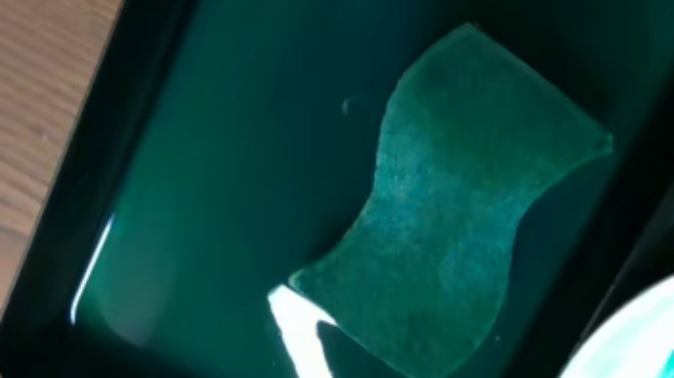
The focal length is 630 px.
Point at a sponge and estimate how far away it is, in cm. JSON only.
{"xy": [488, 135], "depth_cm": 23.3}
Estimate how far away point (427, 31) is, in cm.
23.7
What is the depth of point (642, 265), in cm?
24.6
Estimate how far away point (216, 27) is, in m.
0.24
